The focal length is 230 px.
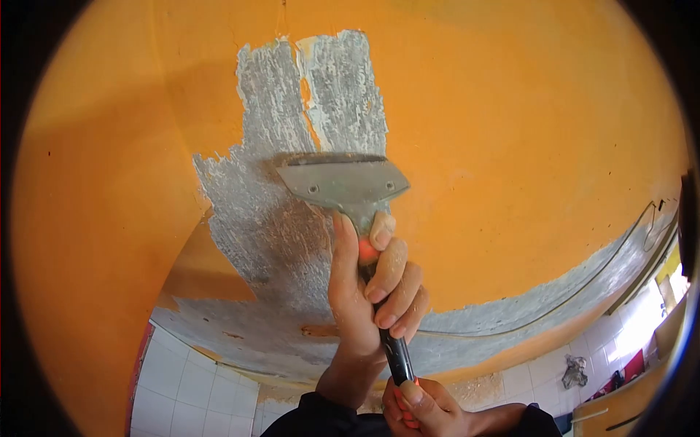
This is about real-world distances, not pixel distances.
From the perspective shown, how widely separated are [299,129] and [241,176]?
3.07 inches

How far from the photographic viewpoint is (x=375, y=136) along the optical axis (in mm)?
176

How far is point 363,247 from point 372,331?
66 millimetres

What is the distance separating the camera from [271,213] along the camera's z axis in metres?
0.230

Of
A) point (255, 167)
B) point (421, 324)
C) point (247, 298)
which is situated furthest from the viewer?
point (421, 324)

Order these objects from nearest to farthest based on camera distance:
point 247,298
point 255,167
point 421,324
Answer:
point 255,167 < point 247,298 < point 421,324

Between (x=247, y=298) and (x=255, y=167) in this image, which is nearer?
(x=255, y=167)

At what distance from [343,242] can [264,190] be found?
106 mm

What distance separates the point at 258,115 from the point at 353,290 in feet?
0.523

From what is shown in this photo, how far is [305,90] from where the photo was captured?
146mm

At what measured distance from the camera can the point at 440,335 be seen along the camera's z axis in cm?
51.4

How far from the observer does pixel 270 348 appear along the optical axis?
2.058ft

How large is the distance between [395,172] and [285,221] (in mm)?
129

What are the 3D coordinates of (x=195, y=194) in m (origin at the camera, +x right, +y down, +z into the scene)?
(-0.168, -0.033, 0.193)

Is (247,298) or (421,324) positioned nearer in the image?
(247,298)

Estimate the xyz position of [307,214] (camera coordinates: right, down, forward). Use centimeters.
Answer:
(-4.8, -1.2, 23.2)

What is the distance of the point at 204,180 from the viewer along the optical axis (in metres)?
0.198

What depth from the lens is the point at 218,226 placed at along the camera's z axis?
246 millimetres

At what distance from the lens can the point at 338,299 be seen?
0.510ft

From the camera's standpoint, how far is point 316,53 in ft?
0.413

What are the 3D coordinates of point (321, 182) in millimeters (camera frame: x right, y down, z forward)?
(-25, -33, 168)

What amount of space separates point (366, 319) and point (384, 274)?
3.7 centimetres
